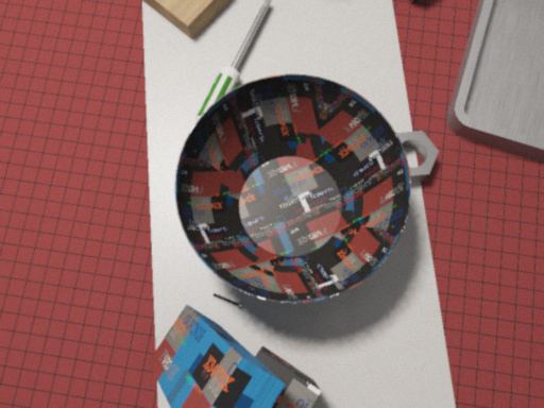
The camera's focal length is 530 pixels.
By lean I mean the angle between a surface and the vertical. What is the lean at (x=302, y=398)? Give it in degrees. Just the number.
90
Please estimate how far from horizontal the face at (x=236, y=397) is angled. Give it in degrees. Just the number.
27
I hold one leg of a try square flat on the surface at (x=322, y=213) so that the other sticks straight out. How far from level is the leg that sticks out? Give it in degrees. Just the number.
90
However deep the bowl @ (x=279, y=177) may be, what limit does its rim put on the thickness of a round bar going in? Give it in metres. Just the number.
0.167
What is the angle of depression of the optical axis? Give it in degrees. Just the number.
77
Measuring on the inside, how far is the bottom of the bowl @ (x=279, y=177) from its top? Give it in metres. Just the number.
0.073
